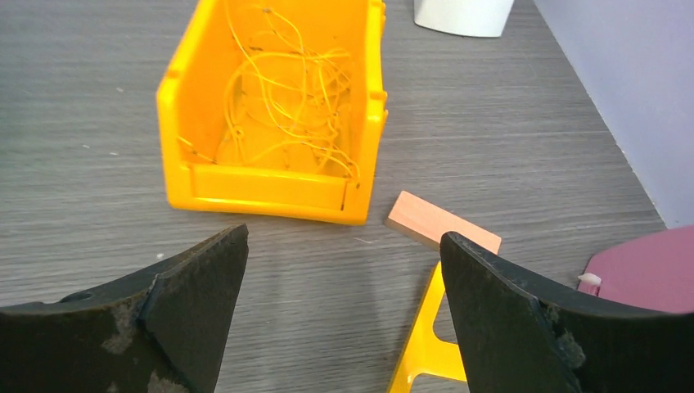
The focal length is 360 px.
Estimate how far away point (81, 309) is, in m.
0.062
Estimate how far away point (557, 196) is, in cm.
28.0
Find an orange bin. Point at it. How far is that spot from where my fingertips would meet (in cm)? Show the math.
Where the fingertips would meet: pixel (341, 237), depth ≈ 14.9 cm
Orange bin: pixel (271, 94), depth ≈ 28.6 cm
Ahead = object depth - fingertip depth = 28.6 - 14.9 = 13.7 cm
Right of the fingertips ≈ -6.0 cm
Down from the fingertips ≈ -10.0 cm
Total distance = √(ahead² + right² + down²) = √(13.7² + (-6.0)² + (-10.0)²) = 18.0 cm
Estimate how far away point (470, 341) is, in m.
0.113
